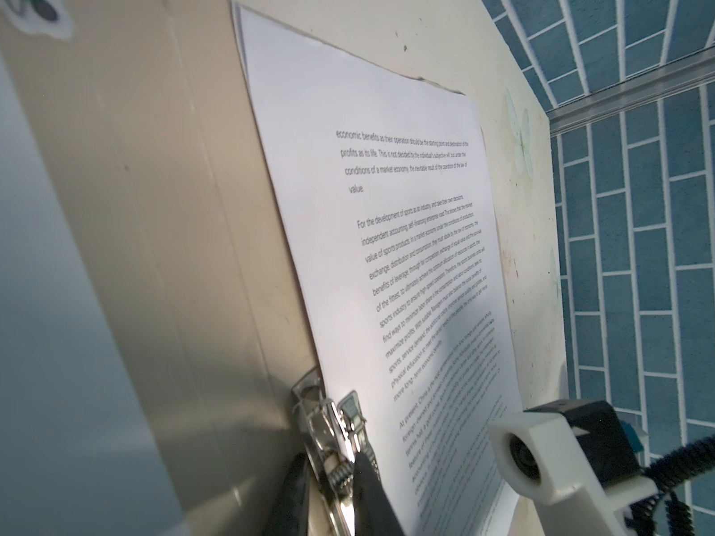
**Need depth of the folder near (170, 233) from the camera. In centimeters, please. Leave out the unit.**
6.9

**Need depth of point (103, 507) from the camera. In centimeters, please. Leave out the unit.**
5.2

**Need depth of the top sheet near (378, 260) from the camera. In centimeters, please. Leave out the unit.**
13.4

**Need depth of point (255, 232) from the camera. In centimeters, please. Leave out the unit.**
8.7

**Need depth of point (429, 282) from the camera. In centimeters, please. Leave out the unit.**
17.1

**Need depth of point (628, 395) from the camera. In centimeters, please. Leave out the unit.**
54.9

